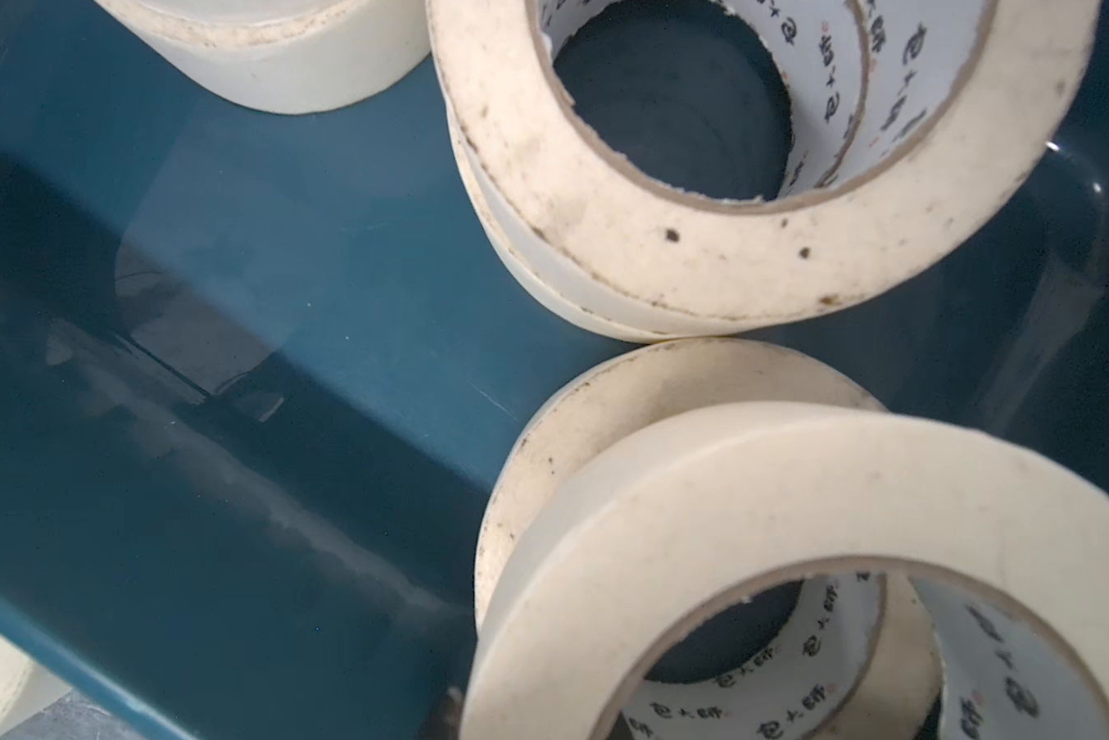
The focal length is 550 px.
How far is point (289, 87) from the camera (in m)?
0.16
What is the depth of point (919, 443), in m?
0.08
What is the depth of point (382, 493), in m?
0.18
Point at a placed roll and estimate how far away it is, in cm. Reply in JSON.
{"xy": [924, 37], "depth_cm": 11.0}
